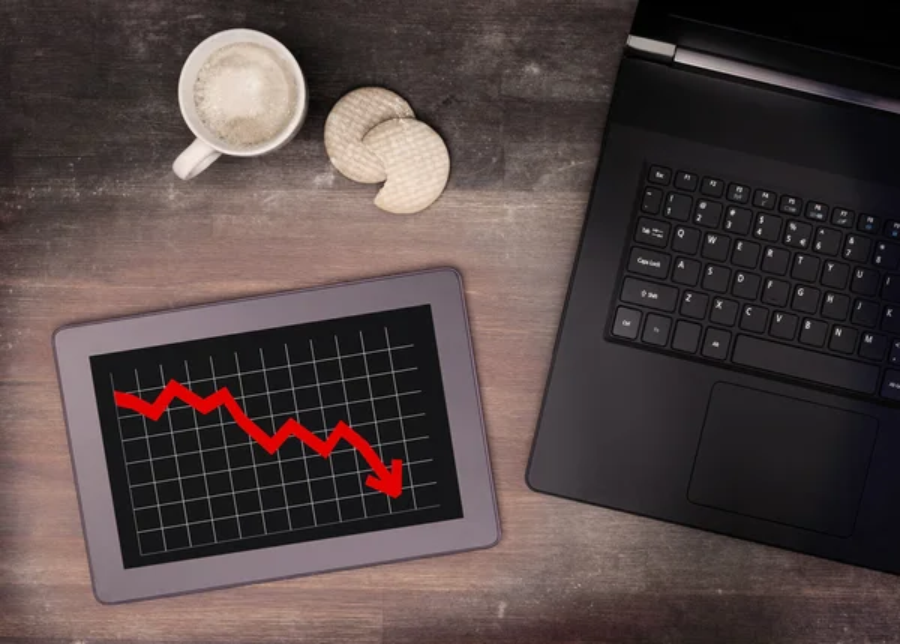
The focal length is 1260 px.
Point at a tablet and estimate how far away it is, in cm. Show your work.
Position in the image: (276, 437)
Opposite edges: (75, 464), (477, 407)
Span in the image = sqrt((477 - 75)^2 + (464 - 407)^2) = 406 px
Physical span: about 26.5 cm
Depth = focal length * physical span / span in the image = 1260 * 26.5 / 406 = 82.2 cm
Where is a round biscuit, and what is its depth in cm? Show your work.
Position in the image: (408, 164)
Opposite edges: (401, 119), (417, 210)
Span in the image = sqrt((417 - 401)^2 + (210 - 119)^2) = 92 px
Physical span: about 6.0 cm
Depth = focal length * physical span / span in the image = 1260 * 6.0 / 92 = 82.2 cm
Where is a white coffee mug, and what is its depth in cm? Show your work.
Position in the image: (203, 132)
Opposite edges: (183, 177), (273, 38)
Span in the image = sqrt((273 - 183)^2 + (177 - 38)^2) = 166 px
Physical span: about 10.3 cm
Depth = focal length * physical span / span in the image = 1260 * 10.3 / 166 = 78.2 cm
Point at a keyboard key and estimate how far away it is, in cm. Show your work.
Position in the image: (806, 365)
Opposite edges: (735, 349), (899, 389)
Span in the image = sqrt((899 - 735)^2 + (389 - 349)^2) = 169 px
Physical span: about 10.6 cm
Depth = focal length * physical span / span in the image = 1260 * 10.6 / 169 = 79.0 cm
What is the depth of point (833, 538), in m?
0.803
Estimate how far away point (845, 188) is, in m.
0.792
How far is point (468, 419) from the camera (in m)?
0.820
